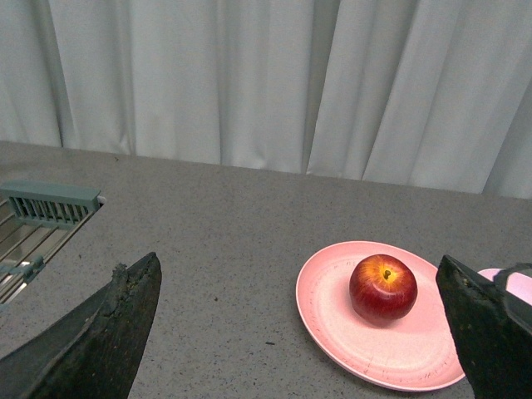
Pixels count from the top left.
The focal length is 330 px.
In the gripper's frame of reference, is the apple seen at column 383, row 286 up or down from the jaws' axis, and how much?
21.0 centimeters down

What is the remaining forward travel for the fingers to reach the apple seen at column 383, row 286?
Around 20.9 centimeters

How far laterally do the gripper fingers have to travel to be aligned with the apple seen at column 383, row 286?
12.8 centimeters right

